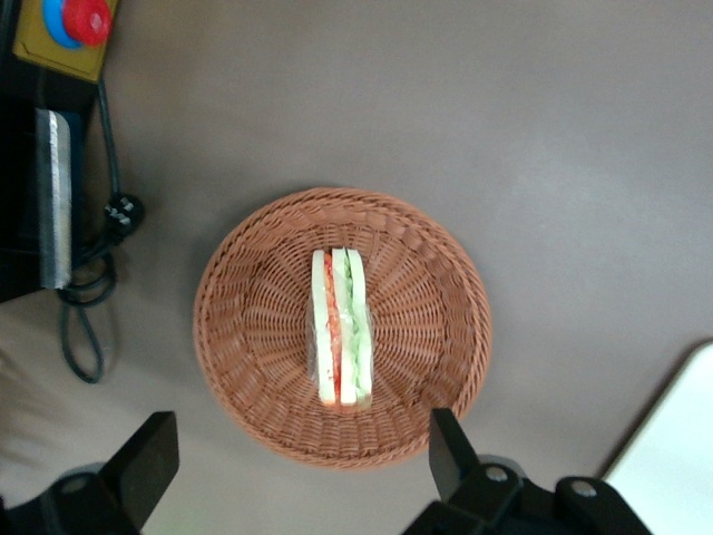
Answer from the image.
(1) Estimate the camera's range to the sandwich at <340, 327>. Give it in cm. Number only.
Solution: 38.6
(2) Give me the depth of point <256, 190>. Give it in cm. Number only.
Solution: 45.1
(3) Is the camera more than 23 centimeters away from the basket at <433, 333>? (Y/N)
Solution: Y
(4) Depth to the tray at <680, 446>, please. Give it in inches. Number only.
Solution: 18.9
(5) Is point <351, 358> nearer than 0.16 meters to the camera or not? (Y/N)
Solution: N
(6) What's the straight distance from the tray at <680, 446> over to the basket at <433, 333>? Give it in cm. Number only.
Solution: 30.8
